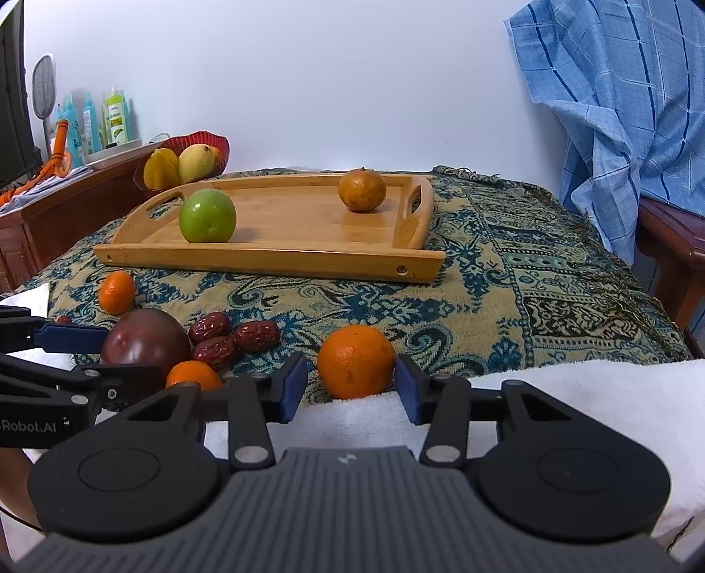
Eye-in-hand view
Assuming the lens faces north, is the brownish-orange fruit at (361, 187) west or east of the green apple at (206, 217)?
east
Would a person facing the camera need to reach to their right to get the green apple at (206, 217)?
yes
